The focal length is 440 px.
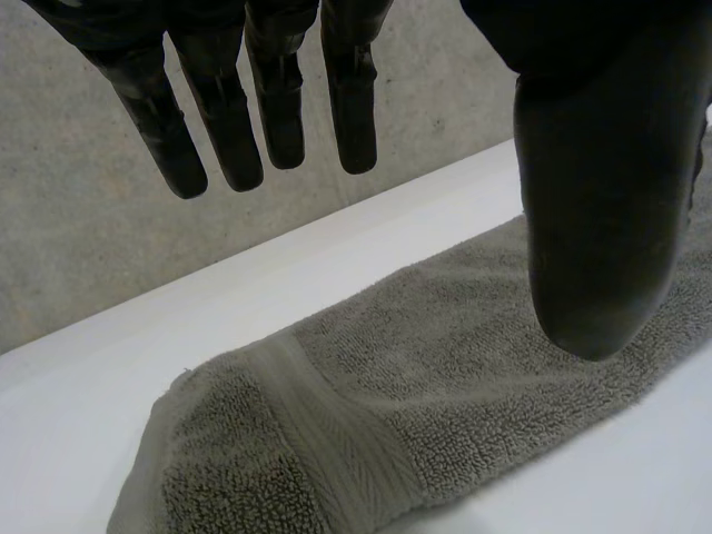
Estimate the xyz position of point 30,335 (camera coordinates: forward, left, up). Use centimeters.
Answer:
(56.5, 42.6, -8.5)

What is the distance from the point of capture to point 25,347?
0.550 metres

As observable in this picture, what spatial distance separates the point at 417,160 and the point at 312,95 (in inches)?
8.56

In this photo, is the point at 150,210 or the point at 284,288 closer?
the point at 284,288

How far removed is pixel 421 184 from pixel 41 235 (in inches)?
21.33

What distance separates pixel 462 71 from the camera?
770 millimetres

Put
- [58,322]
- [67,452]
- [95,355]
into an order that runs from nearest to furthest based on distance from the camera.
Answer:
[67,452], [95,355], [58,322]

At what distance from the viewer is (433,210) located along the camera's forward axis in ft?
1.807

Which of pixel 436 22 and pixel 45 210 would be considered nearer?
pixel 45 210

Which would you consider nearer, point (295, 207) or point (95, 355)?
point (95, 355)

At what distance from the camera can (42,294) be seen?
56.4 cm

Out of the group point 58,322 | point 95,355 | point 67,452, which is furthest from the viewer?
point 58,322

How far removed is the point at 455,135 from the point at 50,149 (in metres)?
0.621

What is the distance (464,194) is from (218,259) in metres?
0.366

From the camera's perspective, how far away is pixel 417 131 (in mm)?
755

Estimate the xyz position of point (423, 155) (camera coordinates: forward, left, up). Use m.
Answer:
(0.770, -0.117, 0.204)

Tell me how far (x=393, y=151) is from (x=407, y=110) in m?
0.073

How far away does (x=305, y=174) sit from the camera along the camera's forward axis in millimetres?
683

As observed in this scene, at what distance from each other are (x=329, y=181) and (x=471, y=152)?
0.949ft

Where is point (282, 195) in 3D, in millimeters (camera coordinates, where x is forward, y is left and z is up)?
(674, 116, 116)

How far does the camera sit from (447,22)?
0.737 metres

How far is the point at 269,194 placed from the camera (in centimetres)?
66.6

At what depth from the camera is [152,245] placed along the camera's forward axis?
1.997 ft
